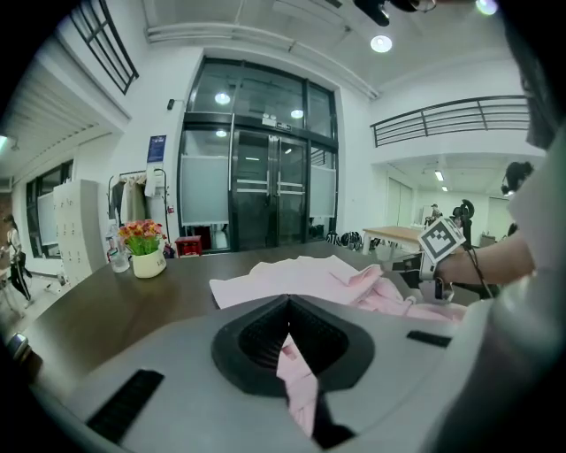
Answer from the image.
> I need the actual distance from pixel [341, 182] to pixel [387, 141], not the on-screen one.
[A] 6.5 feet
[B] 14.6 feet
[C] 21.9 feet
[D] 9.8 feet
[A]
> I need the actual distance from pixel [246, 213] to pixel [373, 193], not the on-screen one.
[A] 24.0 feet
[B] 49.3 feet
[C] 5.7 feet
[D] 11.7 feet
[D]
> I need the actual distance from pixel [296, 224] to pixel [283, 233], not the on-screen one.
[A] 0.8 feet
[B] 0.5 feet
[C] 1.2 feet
[C]
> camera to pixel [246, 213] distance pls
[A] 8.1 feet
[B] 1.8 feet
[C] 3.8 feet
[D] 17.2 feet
[A]
